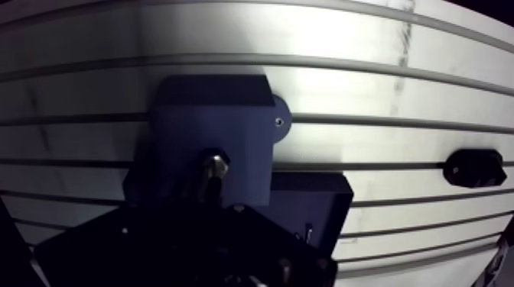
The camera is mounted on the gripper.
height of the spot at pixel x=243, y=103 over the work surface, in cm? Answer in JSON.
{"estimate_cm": 6.5}

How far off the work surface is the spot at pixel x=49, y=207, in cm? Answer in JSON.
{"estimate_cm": 0.0}

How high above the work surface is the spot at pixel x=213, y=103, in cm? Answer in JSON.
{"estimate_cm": 6.4}

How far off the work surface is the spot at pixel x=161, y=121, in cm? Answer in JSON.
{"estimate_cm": 7.0}

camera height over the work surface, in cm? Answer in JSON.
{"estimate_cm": 22.8}

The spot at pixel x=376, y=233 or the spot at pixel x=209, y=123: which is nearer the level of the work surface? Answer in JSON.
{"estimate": "spot at pixel x=376, y=233"}

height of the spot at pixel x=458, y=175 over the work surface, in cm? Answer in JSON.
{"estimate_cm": 1.5}

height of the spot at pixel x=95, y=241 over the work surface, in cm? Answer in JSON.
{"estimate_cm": 15.5}

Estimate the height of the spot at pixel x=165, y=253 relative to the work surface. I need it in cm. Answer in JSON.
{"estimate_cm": 16.3}

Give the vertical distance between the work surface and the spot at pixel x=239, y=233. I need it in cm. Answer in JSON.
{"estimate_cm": 14.8}

